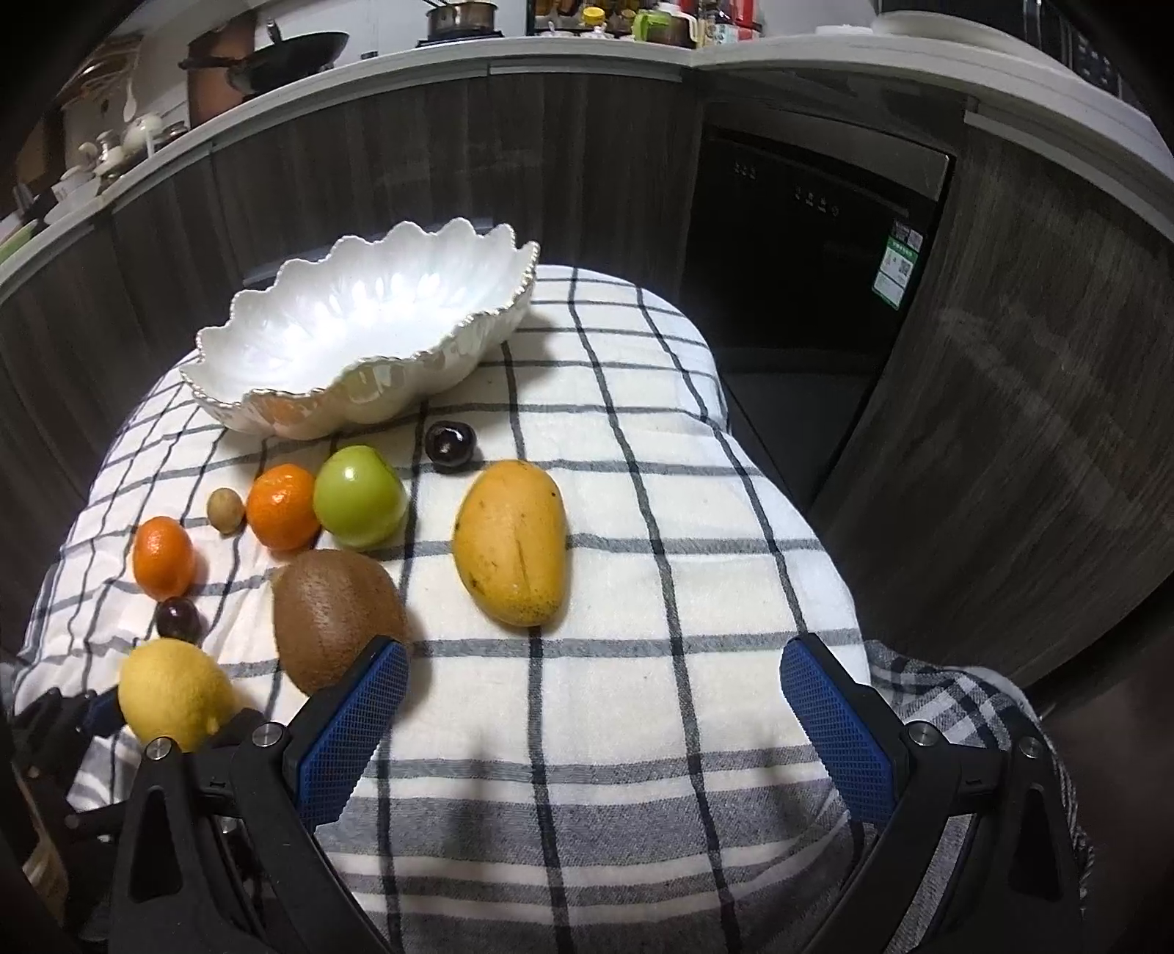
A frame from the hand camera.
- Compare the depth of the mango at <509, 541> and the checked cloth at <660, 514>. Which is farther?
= checked cloth
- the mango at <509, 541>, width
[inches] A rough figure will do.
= 2
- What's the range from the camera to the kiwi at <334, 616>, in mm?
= 136
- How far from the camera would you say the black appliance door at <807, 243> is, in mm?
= 459
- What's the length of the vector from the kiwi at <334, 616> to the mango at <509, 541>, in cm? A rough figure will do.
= 7
